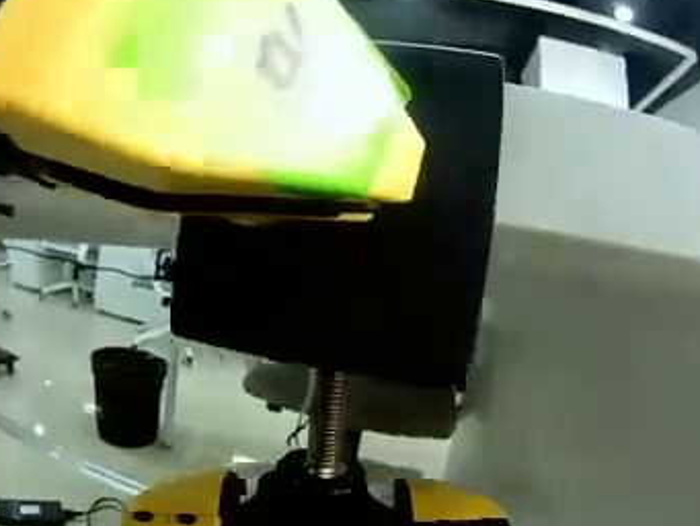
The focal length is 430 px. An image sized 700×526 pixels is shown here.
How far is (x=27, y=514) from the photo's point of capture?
67.8 cm

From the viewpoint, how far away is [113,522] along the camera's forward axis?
811mm

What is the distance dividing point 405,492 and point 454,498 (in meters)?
0.011

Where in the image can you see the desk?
[672, 368]

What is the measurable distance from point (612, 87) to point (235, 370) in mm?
3607

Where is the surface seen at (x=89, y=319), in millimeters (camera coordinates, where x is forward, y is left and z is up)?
(2739, 1903, -418)

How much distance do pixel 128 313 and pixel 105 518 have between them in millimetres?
2376

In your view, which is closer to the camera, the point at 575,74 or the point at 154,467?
the point at 154,467

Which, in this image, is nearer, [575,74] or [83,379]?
[83,379]

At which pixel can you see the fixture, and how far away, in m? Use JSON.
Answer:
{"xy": [354, 255], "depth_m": 0.060}

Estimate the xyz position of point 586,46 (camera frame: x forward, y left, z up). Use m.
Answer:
(3.130, -2.165, 1.941)

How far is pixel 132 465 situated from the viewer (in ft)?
3.656

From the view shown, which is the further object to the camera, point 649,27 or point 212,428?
point 649,27

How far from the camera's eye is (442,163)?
5.9 cm

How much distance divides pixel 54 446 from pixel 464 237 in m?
1.498

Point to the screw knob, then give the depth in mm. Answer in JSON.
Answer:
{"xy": [317, 516], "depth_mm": 82}

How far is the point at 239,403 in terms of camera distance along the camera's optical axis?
184.6cm

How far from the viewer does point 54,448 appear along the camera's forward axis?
3.403 ft

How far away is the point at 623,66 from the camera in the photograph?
2931 mm

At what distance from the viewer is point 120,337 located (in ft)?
8.171
